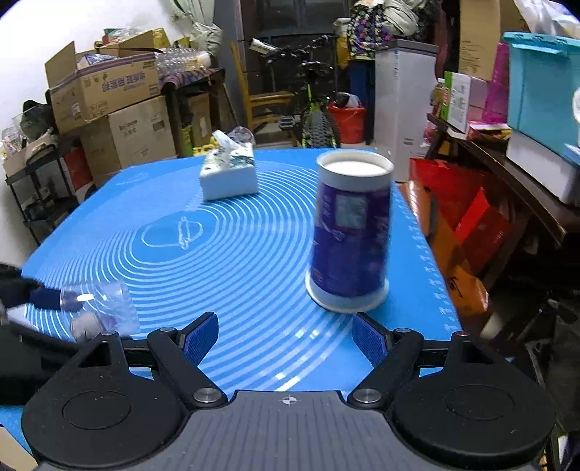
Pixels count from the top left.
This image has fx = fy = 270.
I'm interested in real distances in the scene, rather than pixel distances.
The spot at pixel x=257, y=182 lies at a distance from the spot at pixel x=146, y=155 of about 92.8 centimetres.
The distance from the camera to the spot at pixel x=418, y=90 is 104.9 centimetres.
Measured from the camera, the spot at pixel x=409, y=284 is 25.0 centimetres away.
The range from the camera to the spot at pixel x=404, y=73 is 101.7 centimetres.
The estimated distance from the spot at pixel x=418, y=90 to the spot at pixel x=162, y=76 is 125.4 centimetres.
